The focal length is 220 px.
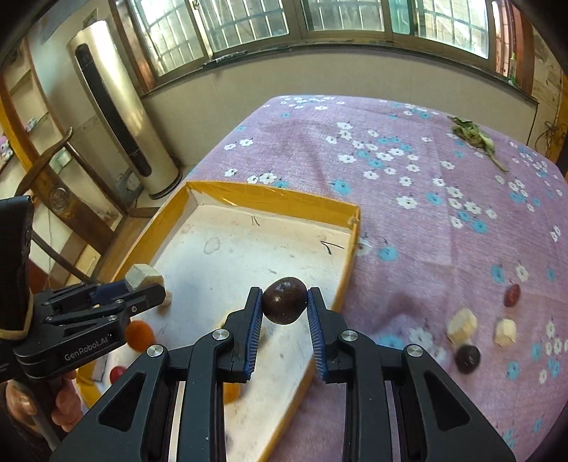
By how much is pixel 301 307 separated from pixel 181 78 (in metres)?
1.67

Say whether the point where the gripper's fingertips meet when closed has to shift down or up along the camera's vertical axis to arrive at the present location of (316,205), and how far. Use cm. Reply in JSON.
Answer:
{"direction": "up", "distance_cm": 6.8}

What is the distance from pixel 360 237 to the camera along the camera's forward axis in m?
0.21

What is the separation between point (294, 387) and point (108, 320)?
0.468ft

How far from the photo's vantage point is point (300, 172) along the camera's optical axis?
0.29 meters

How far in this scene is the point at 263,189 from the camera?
230 millimetres

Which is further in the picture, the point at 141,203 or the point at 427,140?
the point at 141,203

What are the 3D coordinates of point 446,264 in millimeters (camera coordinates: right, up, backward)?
(165, -27, -172)

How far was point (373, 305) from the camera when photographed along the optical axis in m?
0.17

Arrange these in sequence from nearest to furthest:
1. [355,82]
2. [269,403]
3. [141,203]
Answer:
[269,403]
[355,82]
[141,203]

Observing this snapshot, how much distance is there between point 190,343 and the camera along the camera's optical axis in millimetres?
180

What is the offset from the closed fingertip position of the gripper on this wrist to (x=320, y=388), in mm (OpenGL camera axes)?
(29, -83, -11)

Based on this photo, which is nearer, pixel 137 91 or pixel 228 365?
pixel 228 365

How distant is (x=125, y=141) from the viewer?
1222 millimetres

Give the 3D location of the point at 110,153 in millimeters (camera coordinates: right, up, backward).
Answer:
(-1477, 720, -1337)

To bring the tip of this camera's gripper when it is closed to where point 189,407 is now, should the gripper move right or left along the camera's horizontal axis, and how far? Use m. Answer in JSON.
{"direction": "left", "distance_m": 0.027}

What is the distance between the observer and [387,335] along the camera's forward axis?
0.497 feet

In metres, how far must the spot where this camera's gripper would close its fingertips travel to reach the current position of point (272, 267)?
0.09

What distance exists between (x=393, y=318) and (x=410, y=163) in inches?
9.02

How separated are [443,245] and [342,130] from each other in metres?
0.25

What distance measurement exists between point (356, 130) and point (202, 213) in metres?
0.29

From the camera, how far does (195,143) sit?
5.224 feet

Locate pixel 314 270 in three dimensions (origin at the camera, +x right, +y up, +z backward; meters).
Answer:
(0.031, -0.031, -0.204)

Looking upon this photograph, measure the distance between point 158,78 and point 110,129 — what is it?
0.58 metres

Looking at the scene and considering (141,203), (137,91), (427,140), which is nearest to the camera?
(427,140)

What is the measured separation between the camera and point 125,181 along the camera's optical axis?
1597mm

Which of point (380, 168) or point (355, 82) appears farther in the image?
point (355, 82)
